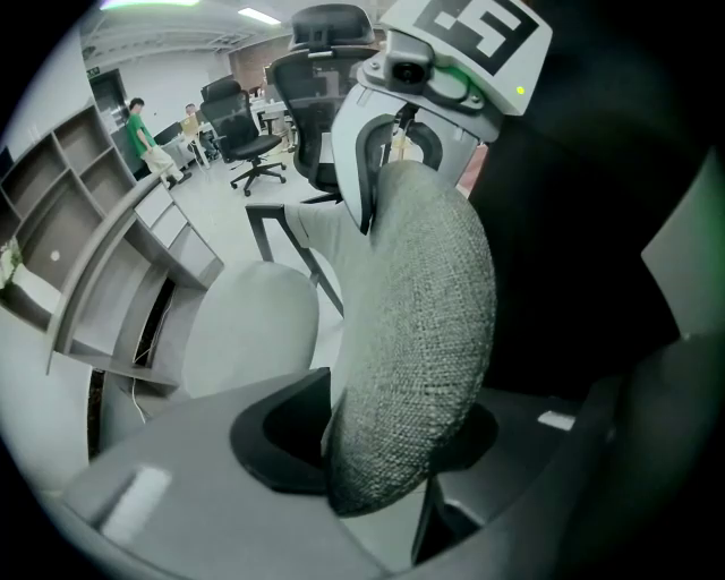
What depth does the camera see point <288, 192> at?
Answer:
The camera is separated from point <288, 192> by 1.511 metres.
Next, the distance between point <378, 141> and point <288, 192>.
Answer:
The vector from point <378, 141> to point <288, 192> has a length of 1.822 metres.
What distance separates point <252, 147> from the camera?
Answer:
By my estimate, point <252, 147> is 1.165 metres from the camera.
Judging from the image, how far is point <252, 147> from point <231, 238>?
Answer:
The vector from point <252, 147> to point <231, 238> has a length of 0.918 metres.
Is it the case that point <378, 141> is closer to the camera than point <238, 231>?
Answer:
yes
